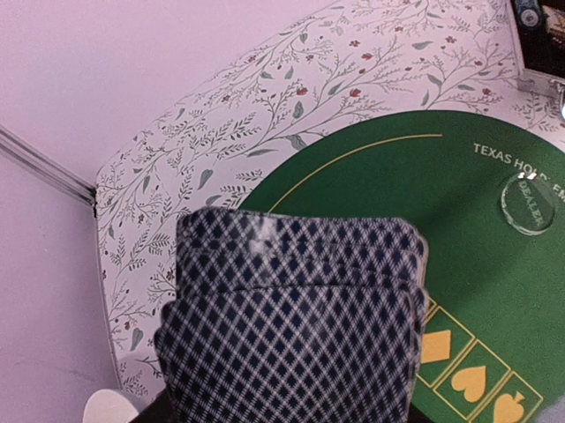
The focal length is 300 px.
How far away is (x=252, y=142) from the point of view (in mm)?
377

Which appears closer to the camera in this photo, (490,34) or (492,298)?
(492,298)

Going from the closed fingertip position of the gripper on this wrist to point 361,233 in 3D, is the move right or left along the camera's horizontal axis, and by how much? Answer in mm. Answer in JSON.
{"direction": "right", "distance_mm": 17}

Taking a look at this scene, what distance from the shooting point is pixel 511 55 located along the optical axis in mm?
282

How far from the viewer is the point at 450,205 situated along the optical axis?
0.248 meters

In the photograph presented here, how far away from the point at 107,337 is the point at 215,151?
0.338 m

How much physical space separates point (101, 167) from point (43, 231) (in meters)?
0.177

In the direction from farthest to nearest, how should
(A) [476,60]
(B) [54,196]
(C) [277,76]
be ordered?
(B) [54,196]
(C) [277,76]
(A) [476,60]

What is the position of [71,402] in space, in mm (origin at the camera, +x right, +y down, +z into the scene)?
(-269, 250, 265)

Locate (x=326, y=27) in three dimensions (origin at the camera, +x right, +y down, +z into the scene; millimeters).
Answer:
(75, -296, 430)

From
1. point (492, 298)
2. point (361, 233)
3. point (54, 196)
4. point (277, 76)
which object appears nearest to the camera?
point (361, 233)

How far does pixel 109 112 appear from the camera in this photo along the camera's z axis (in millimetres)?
447

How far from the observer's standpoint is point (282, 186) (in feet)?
1.076

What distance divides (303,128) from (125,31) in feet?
1.028

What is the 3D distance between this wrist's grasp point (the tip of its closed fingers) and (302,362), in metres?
0.044

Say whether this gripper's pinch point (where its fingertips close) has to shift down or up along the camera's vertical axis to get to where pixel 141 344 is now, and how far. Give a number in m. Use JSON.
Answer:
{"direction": "down", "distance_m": 0.114}

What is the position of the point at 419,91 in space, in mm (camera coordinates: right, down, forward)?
(166, -139, 314)

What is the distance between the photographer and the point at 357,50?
380 mm

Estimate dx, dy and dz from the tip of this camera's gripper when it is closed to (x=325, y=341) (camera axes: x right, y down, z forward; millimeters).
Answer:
(9, -25, -38)

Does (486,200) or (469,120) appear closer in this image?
(486,200)

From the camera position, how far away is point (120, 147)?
0.510 meters

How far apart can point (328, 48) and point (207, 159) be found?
0.796 ft

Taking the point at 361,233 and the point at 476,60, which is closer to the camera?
the point at 361,233

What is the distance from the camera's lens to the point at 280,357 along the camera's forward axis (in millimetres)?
56

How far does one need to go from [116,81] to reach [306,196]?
371mm

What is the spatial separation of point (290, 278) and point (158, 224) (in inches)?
14.27

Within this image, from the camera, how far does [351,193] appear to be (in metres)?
0.293
